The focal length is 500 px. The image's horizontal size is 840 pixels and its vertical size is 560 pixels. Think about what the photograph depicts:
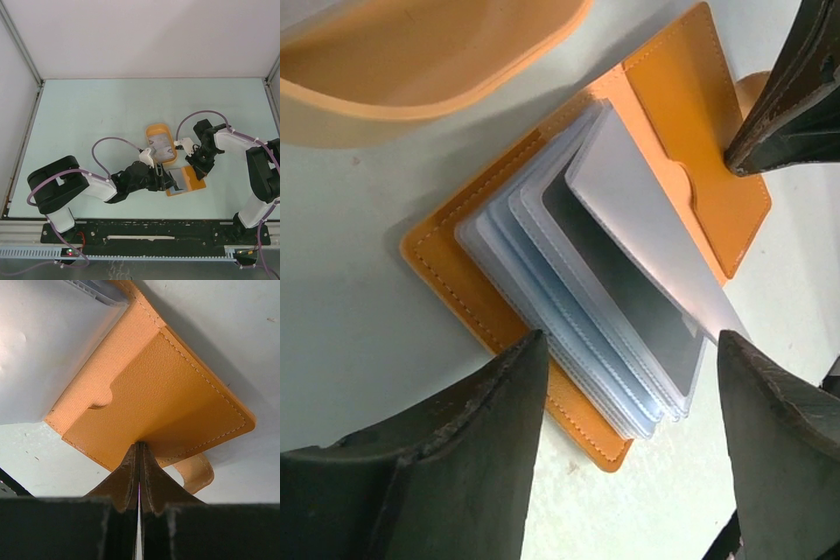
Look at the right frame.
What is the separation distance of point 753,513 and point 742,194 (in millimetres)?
162

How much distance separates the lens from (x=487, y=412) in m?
0.092

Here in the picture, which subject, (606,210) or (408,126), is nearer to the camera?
(408,126)

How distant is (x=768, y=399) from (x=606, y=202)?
7.4cm

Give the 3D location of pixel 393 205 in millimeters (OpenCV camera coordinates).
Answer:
(-42, -19, 138)

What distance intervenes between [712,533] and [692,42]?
214mm

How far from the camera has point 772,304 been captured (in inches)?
9.83

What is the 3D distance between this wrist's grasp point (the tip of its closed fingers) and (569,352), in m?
0.020

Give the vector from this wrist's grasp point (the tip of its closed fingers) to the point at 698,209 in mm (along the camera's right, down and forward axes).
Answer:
(36, -48, 57)

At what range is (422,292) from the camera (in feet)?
0.465

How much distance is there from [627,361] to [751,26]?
187 mm

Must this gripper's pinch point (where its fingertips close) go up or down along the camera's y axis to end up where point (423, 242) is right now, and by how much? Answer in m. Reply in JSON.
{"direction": "up", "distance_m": 0.028}

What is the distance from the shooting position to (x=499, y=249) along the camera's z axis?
0.138 m

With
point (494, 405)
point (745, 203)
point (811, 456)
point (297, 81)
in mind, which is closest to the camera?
point (811, 456)

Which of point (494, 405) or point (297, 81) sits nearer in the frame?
point (494, 405)

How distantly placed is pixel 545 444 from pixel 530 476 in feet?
0.136

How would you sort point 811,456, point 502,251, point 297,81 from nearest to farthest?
1. point 811,456
2. point 297,81
3. point 502,251

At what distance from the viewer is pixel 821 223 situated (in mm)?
283

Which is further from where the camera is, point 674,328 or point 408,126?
point 674,328

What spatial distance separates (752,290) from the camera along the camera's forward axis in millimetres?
239

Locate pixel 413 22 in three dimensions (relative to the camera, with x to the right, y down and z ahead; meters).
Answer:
(-0.036, -0.065, 0.134)

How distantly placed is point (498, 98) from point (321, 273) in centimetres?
7.0

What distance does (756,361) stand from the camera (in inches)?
4.26

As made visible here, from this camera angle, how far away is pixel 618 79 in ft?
0.576

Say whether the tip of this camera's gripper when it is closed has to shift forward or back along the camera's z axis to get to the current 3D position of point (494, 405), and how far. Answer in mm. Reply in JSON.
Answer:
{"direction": "back", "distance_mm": 51}

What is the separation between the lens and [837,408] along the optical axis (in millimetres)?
82

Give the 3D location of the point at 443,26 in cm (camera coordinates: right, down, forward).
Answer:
(-3.0, -6.7, 13.8)
